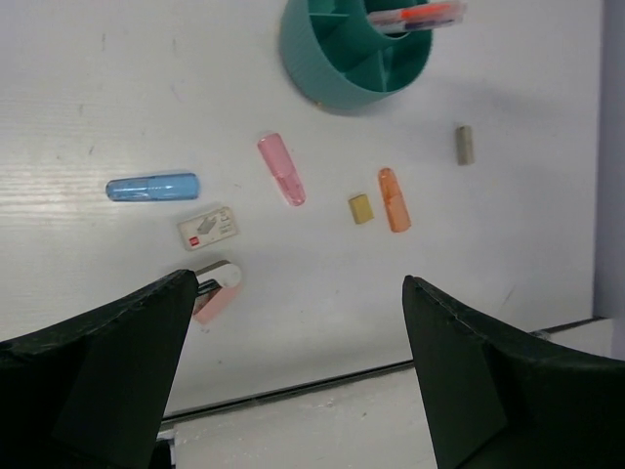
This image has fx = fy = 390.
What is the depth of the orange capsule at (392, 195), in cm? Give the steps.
Real size ≈ 8.8 cm
Edges: (385, 167), (401, 232)
Size in pixels = √((401 − 385)² + (232 − 167)²) = 67 px
Distance = focal length × real size ÷ size in pixels = 390 × 8.8 ÷ 67 = 51.2 cm
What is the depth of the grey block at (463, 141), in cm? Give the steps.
Real size ≈ 5.6 cm
Edges: (462, 125), (466, 165)
Size in pixels = √((466 − 462)² + (165 − 125)²) = 40 px
Distance = focal length × real size ÷ size in pixels = 390 × 5.6 ÷ 40 = 54.6 cm
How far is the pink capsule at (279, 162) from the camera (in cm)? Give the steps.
Real size ≈ 8.6 cm
Edges: (266, 136), (300, 204)
Size in pixels = √((300 − 266)² + (204 − 136)²) = 76 px
Distance = focal length × real size ÷ size in pixels = 390 × 8.6 ÷ 76 = 44.1 cm
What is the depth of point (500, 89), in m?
0.583
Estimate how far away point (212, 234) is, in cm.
39.7
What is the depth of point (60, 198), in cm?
35.1
